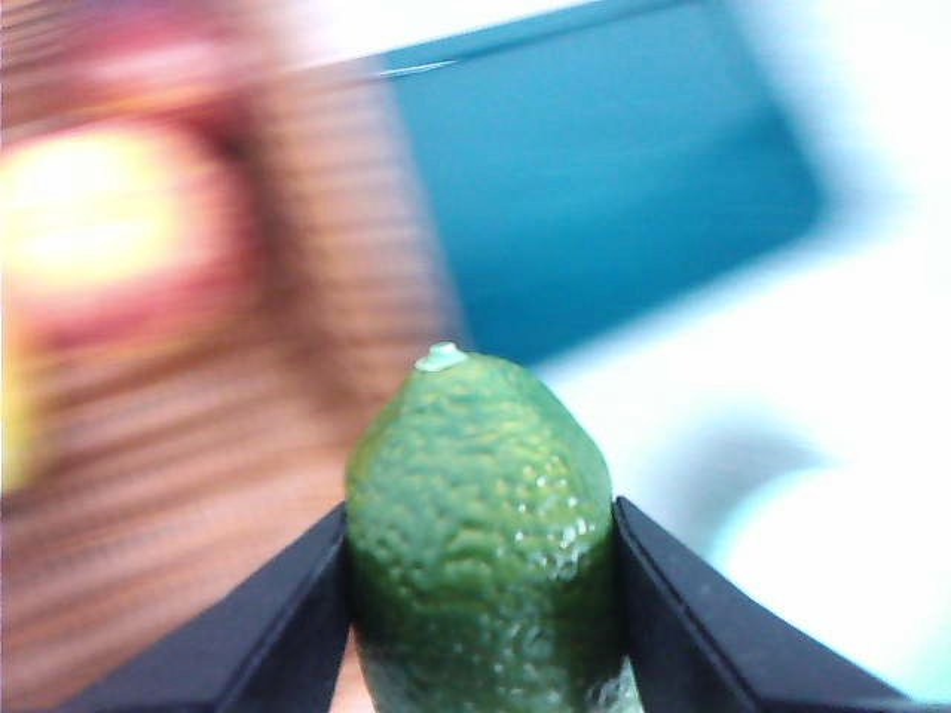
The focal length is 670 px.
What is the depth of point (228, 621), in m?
0.08
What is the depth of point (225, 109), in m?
0.23
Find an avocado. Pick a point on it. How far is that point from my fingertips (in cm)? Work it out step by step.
Where the fingertips would meet: at (492, 519), depth ≈ 12.3 cm
Avocado: at (479, 536), depth ≈ 9.4 cm
Ahead = object depth − fingertip depth = 9.4 − 12.3 = -2.9 cm
Right of the fingertips ≈ -0.2 cm
Down from the fingertips ≈ -0.4 cm
Distance = √(ahead² + right² + down²) = √((-2.9)² + (-0.2)² + (-0.4)²) = 2.9 cm
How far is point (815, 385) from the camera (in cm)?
32.6
